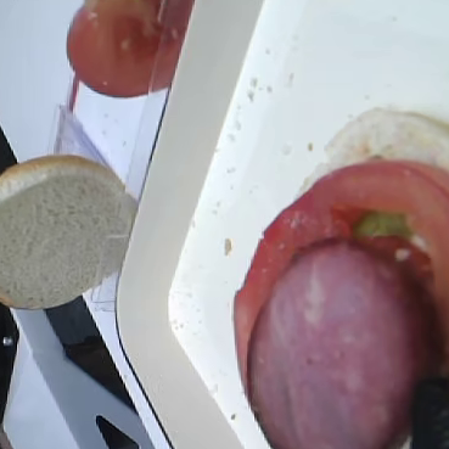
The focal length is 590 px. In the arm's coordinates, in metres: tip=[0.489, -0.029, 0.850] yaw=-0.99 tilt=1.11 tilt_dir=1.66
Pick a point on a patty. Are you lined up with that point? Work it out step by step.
Patty: pixel (336, 358)
Where the gripper would land, going straight down: (321, 409)
Gap right in the picture ≈ 0.005 m
Gap up in the picture ≈ 0.012 m
Picture right, in the arm's axes = (cos(yaw), sin(yaw)) = (cos(-0.99), sin(-0.99)) = (0.549, -0.836)
Picture up, in the arm's axes = (-sin(yaw), cos(yaw)) = (0.836, 0.549)
Move = gap right · picture right + gap up · picture up = 0.005 · (0.549, -0.836) + 0.012 · (0.836, 0.549) = (0.013, 0.002) m
Target = tip + move = (0.489, -0.029) + (0.013, 0.002) = (0.502, -0.027) m
Length of the move = √(0.013² + 0.002²) = 0.013 m
Lined up (within 0.02 m)? 0.013 < 0.02, so yes
